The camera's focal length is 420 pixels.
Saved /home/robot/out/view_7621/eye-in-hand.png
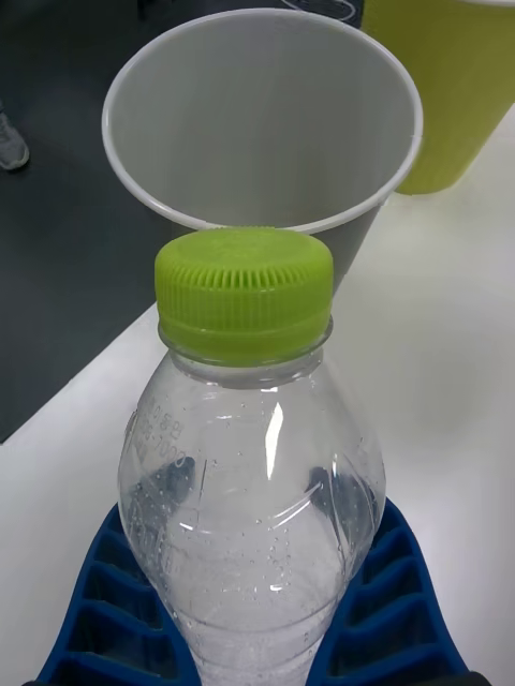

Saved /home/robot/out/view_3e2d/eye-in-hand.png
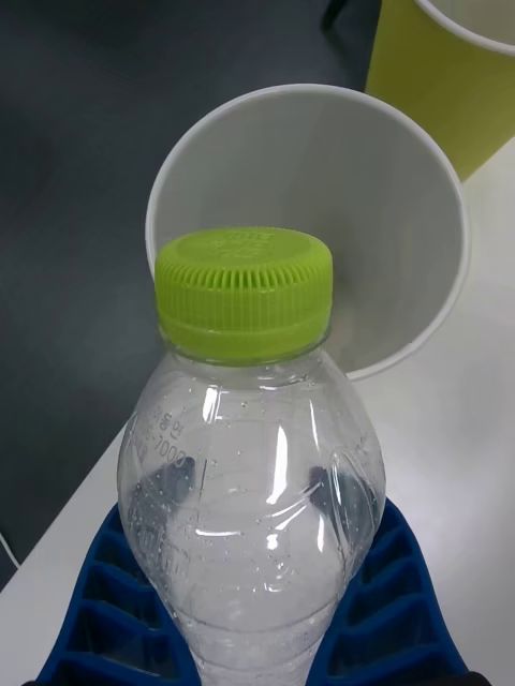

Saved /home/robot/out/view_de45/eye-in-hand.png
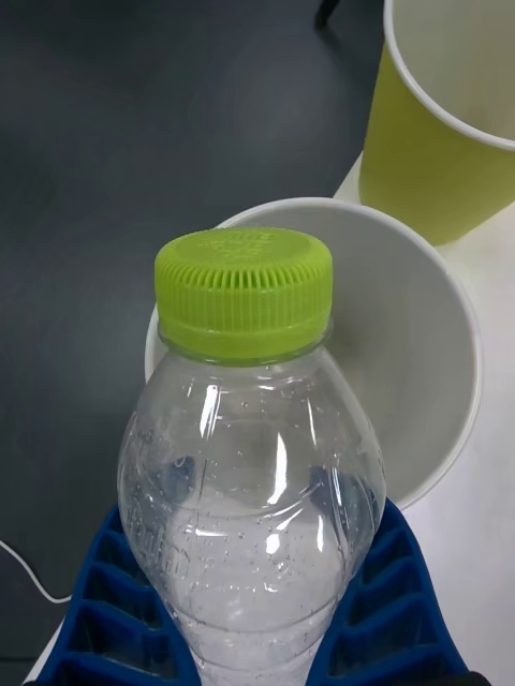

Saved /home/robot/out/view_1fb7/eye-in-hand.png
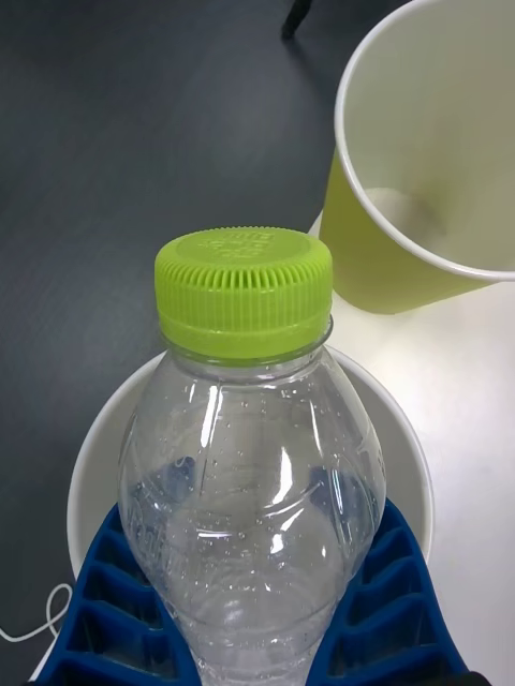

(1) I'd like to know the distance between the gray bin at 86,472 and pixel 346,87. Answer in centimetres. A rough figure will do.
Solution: 29cm
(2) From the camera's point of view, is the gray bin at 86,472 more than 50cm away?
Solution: Nope
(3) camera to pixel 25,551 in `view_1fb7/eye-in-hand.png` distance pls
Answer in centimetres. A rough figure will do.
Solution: 113cm
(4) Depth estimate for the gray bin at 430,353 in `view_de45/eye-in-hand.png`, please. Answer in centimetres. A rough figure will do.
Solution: 31cm
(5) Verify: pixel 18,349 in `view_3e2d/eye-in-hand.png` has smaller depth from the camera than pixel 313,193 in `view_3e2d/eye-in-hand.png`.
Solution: Nope
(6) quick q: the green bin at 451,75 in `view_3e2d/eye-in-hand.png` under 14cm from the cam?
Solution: Nope
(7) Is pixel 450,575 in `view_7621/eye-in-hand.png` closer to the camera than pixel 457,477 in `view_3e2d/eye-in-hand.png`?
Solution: Yep
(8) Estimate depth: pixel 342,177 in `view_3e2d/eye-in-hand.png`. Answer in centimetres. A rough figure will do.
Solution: 35cm
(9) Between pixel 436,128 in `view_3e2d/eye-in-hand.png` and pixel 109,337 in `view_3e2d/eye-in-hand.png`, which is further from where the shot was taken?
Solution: Pixel 109,337 in `view_3e2d/eye-in-hand.png`
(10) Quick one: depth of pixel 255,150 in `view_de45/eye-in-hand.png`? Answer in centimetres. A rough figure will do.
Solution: 135cm
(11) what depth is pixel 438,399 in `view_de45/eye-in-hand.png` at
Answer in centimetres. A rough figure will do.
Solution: 29cm
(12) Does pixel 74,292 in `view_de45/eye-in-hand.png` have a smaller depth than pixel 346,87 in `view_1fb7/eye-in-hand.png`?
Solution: Nope
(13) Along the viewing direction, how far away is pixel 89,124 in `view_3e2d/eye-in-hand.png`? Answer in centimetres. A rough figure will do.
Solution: 141cm
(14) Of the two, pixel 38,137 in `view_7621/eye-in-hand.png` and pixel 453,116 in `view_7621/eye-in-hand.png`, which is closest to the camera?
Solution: Pixel 453,116 in `view_7621/eye-in-hand.png`
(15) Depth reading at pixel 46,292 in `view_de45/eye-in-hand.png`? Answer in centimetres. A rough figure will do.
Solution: 133cm
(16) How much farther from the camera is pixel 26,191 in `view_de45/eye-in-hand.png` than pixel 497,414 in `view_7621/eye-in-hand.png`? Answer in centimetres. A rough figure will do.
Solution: 96cm
